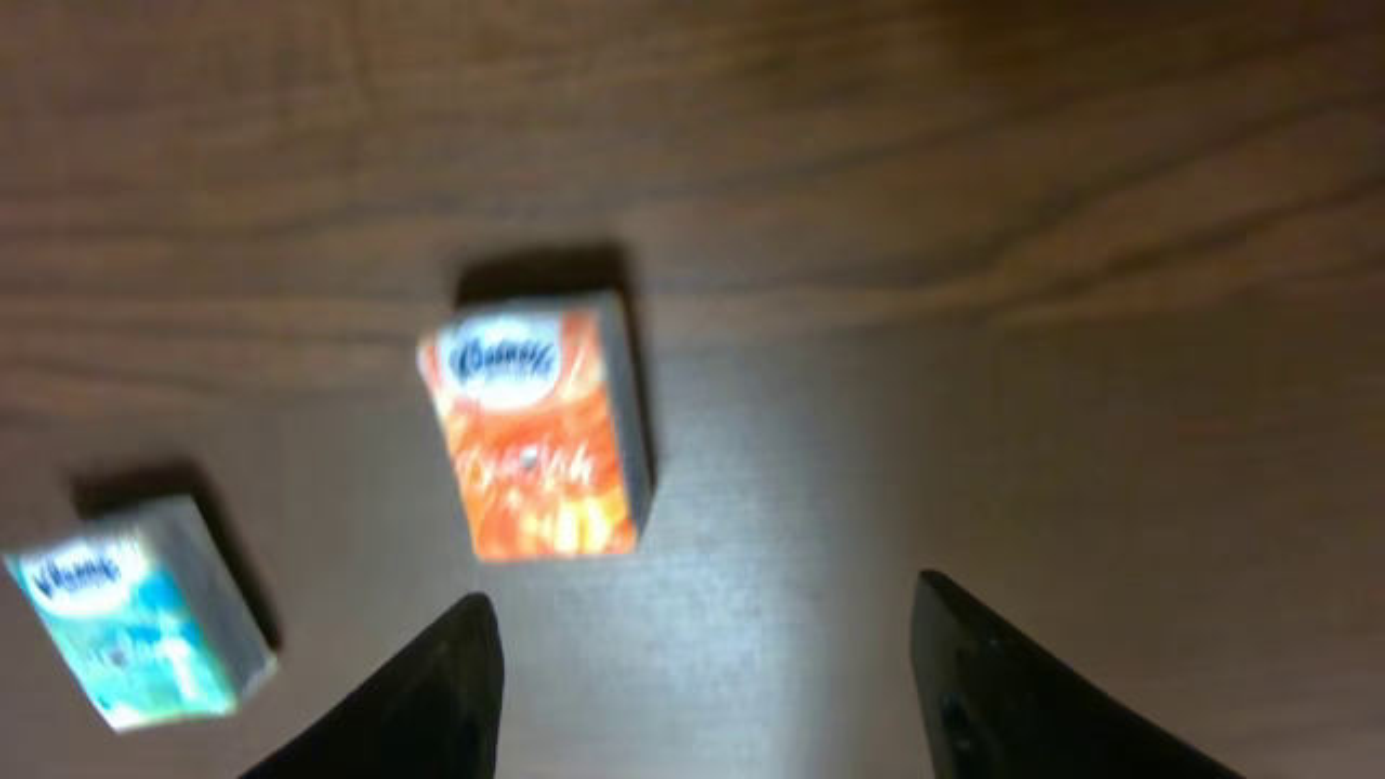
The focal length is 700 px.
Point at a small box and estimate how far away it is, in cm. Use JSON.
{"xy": [526, 366], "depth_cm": 19.0}
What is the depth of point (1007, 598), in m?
0.235
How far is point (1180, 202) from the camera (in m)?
0.189
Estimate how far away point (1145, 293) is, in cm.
19.8
